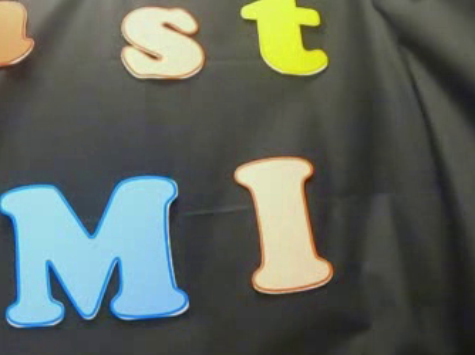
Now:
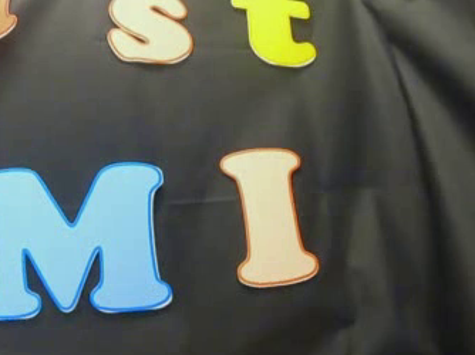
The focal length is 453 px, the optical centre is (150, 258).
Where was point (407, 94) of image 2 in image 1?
[420, 96]
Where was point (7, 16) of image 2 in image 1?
[24, 39]
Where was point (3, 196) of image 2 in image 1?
[27, 211]
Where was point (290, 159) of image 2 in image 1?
[303, 167]
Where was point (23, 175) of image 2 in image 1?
[45, 190]
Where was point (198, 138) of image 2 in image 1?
[212, 150]
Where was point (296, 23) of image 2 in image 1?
[306, 31]
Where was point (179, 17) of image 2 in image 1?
[190, 32]
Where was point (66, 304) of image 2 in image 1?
[87, 311]
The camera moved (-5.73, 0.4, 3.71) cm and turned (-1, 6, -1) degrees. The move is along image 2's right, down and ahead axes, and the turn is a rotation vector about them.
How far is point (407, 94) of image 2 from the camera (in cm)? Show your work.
In image 1: (420, 96)
Lens distortion: too large to triangulate
Depth ≈ 85.4 cm
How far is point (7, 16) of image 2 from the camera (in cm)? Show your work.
In image 1: (24, 39)
Lens distortion: too large to triangulate
Depth ≈ 82.2 cm
